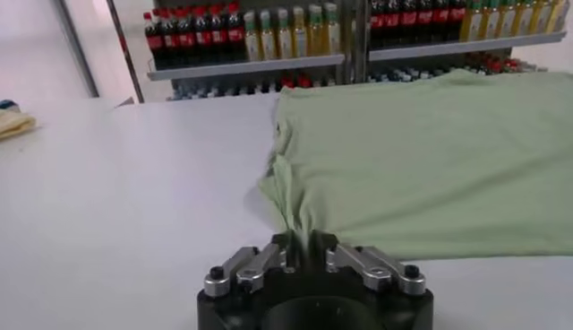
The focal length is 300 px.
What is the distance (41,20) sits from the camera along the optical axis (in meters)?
1.773

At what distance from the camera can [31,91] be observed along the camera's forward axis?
1.964 metres

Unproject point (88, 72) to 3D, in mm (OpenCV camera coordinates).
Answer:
(-1329, -652, 1959)

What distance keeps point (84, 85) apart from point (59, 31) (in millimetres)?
332

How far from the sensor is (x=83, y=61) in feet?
6.338

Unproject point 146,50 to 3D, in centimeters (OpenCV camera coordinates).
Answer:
(-62.8, -53.2, 131.4)

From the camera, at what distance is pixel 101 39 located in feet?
6.283

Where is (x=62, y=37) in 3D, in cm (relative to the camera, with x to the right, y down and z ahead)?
(-140.1, -82.5, 182.7)

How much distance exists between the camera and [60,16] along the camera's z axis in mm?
1782

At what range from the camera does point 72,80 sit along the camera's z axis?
1952 mm

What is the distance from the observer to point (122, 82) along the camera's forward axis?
6.757 feet

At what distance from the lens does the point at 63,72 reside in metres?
1.921

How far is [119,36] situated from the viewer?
3.841 feet
